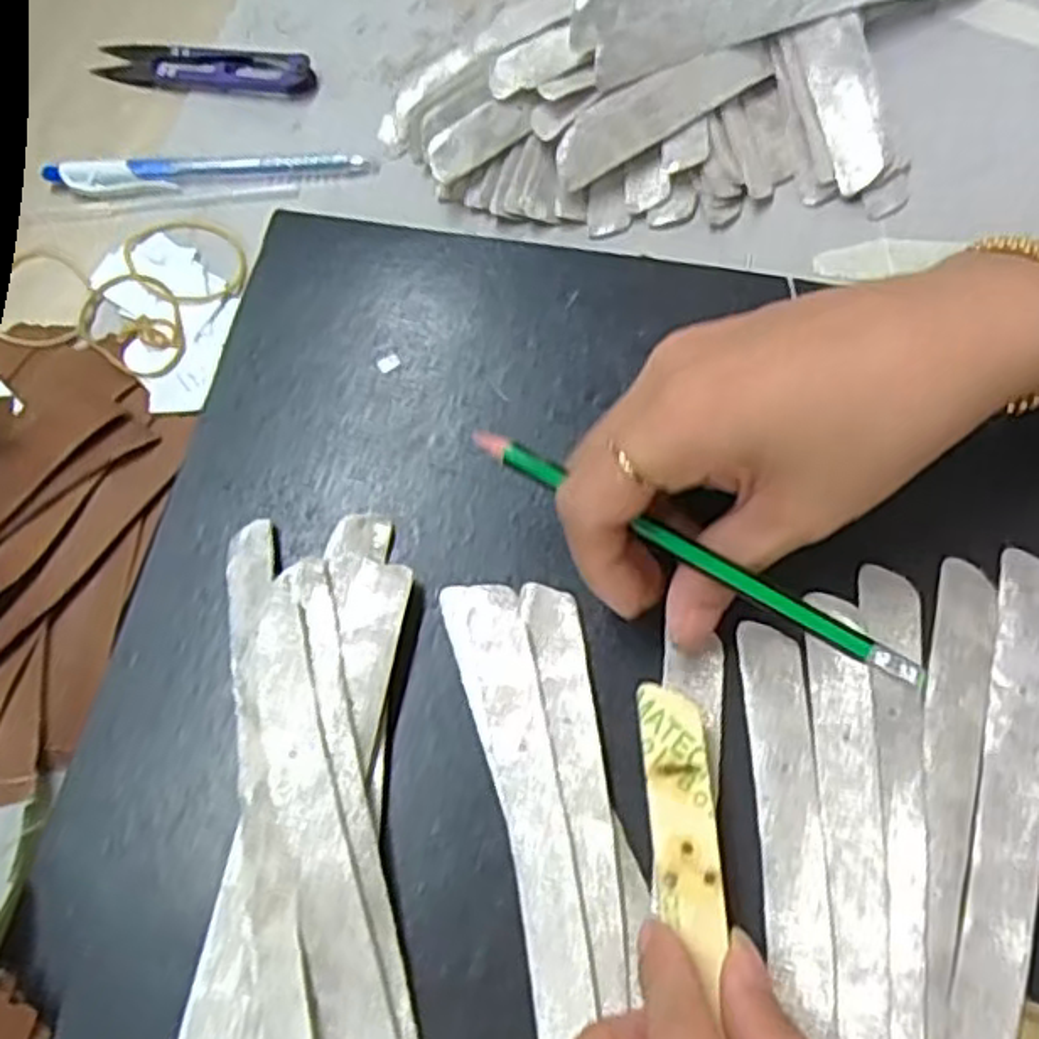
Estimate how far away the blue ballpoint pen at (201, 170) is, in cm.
39.3
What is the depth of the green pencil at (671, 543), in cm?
26.9
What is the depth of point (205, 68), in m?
0.408
